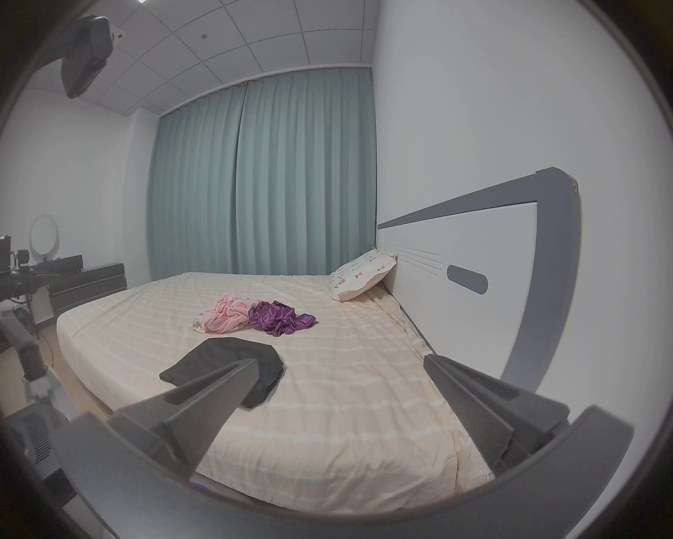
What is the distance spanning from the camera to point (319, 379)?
42.2 centimetres

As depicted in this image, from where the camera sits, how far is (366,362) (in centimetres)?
48.8

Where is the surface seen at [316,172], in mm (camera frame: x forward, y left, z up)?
(1765, 202, 1014)

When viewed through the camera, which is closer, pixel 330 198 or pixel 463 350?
pixel 463 350

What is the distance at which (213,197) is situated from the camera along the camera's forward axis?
184.0 cm

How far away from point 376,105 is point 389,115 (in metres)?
0.755

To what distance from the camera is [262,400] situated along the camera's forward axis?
1.093 feet

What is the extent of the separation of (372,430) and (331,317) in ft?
1.770

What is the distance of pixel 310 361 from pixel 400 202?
34.09 inches

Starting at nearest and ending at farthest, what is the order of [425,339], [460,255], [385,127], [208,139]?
[460,255] → [425,339] → [385,127] → [208,139]

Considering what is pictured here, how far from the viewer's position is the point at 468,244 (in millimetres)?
341

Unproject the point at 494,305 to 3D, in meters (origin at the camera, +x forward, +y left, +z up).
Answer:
(0.256, -0.282, -0.063)

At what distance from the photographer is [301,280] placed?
1.445m

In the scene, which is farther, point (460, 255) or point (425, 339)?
point (425, 339)

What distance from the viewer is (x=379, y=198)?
5.240 ft

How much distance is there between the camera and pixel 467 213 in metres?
0.343

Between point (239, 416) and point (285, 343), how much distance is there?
306mm

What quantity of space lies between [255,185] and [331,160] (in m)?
0.871

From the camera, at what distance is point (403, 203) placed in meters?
0.865

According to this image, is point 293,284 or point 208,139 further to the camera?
point 208,139

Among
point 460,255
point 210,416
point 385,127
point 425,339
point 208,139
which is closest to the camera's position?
point 210,416

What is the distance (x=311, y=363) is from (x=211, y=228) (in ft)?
7.094

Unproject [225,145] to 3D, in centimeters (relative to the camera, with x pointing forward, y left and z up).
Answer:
(172.1, 133.6, 150.6)
